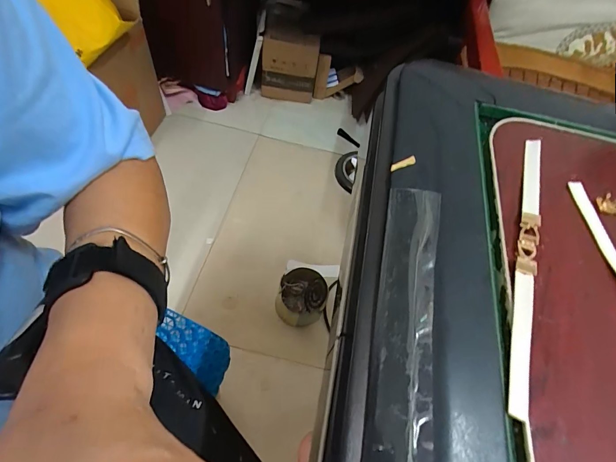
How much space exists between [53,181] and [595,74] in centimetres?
108.4

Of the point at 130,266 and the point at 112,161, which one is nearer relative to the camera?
the point at 130,266

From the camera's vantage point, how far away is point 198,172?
111.7cm

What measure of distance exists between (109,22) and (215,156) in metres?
0.447

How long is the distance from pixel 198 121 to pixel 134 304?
1258mm

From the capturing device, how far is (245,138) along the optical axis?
1264mm

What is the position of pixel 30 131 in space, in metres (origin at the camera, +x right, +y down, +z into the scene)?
(-0.160, -0.057, 0.200)

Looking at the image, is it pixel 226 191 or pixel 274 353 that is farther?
pixel 226 191

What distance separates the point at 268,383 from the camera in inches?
34.13

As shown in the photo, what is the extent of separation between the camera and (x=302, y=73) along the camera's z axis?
1257 millimetres

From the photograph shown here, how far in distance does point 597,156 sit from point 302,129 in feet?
3.844

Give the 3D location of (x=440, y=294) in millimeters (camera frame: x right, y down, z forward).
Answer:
(78, 38, 206)

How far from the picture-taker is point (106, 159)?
0.775ft

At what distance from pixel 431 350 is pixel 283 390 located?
755 millimetres

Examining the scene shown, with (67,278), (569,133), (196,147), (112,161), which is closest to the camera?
(67,278)

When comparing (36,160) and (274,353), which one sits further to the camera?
(274,353)

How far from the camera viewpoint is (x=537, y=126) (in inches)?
11.97

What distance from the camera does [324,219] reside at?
4.114 ft

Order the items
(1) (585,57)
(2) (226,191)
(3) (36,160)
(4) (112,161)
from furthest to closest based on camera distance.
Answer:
1. (2) (226,191)
2. (1) (585,57)
3. (4) (112,161)
4. (3) (36,160)

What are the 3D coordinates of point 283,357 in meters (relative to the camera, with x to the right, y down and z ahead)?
(-0.064, 0.332, 0.912)

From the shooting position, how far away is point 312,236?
4.230 feet

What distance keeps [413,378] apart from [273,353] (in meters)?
0.790

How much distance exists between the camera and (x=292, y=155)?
118.1 centimetres
